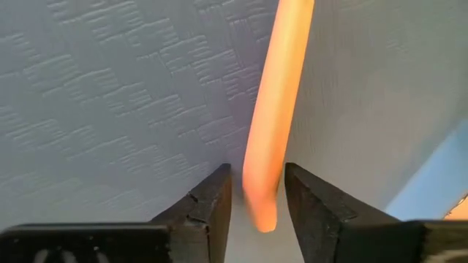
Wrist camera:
Lining up the fingers on the orange-tan handle means moving them 0.2 centimetres to the right and 2.5 centimetres up.
From the viewpoint of this photo, the orange-tan handle is 9.2 centimetres away.
